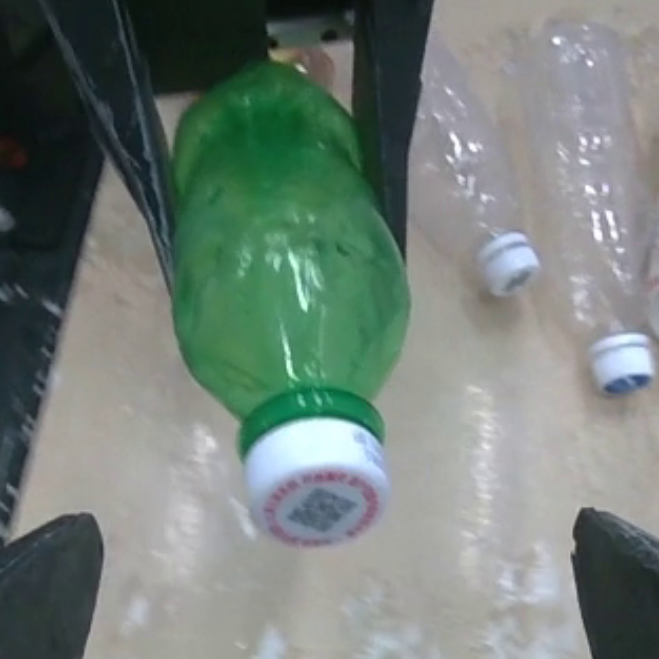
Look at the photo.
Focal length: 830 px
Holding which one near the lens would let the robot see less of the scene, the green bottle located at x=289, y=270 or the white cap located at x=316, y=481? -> the green bottle
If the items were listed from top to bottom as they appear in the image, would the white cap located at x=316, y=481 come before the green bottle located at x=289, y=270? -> no
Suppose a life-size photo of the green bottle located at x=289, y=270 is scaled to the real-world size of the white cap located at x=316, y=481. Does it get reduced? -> yes
